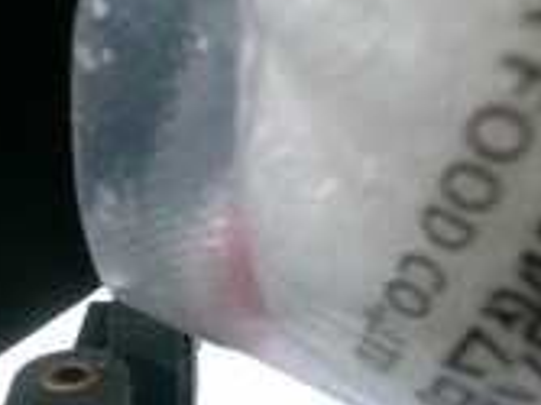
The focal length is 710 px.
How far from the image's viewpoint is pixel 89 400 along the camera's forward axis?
70mm

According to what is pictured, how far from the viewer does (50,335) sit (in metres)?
0.426

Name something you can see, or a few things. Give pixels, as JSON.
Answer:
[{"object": "pouch", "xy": [536, 134]}]

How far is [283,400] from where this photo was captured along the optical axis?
32.7 cm

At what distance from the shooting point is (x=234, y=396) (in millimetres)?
339
